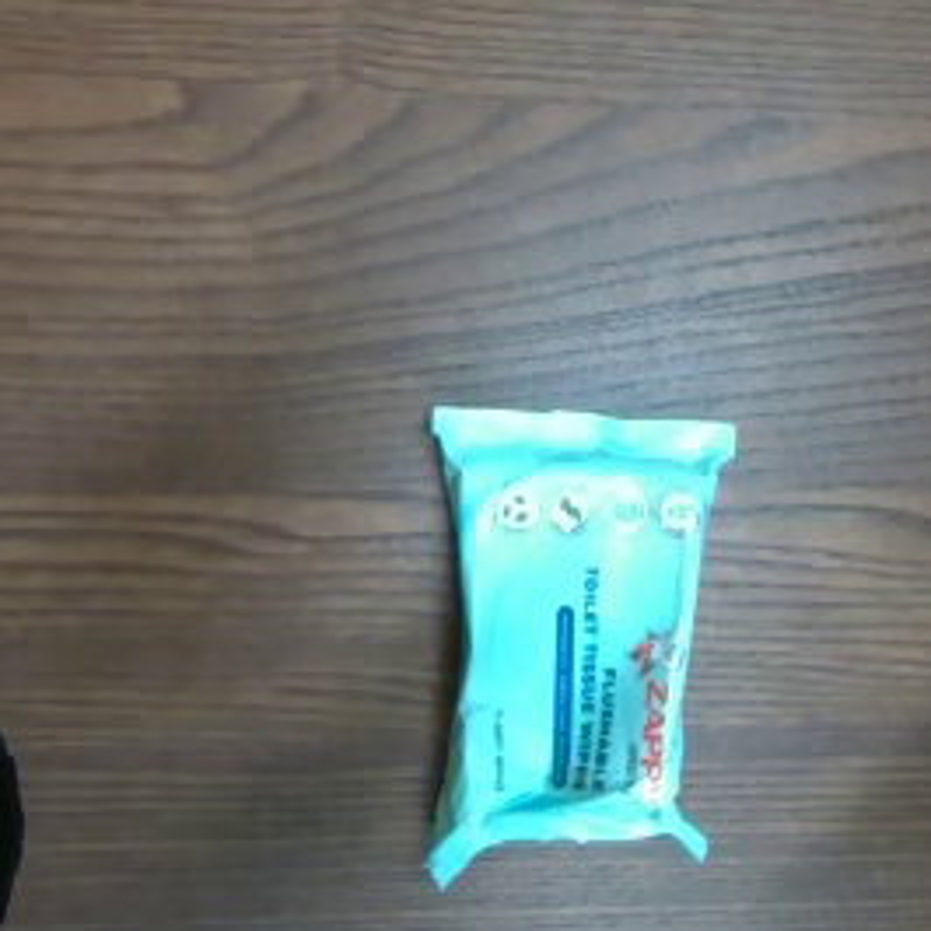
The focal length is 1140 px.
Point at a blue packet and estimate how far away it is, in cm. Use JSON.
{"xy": [575, 484], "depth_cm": 32.0}
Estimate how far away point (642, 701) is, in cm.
31.0
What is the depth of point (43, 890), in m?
0.313
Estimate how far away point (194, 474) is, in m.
0.328
